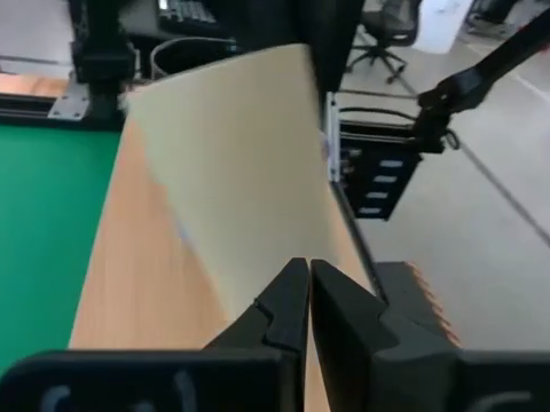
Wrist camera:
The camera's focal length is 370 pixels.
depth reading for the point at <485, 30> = 340.7 cm
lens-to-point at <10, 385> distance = 3.5 cm
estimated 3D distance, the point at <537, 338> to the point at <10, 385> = 170.0 cm
